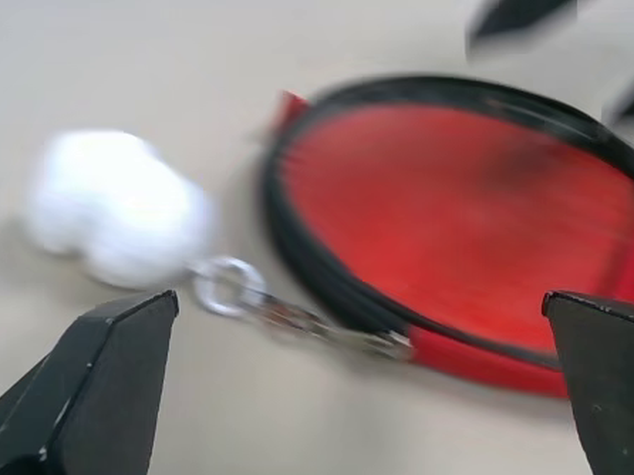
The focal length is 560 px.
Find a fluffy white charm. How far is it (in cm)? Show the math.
Pixel: (107, 202)
Edges: (40, 166), (204, 255)
Apparent size = sqrt((204 - 40)**2 + (255 - 166)**2) = 187 px
Real size ~ 5.9 cm
Depth = focal length * real size / apparent size = 560 * 5.9 / 187 = 17.7 cm
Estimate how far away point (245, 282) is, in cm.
19.5
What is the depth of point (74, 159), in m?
0.175
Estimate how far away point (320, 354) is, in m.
0.183
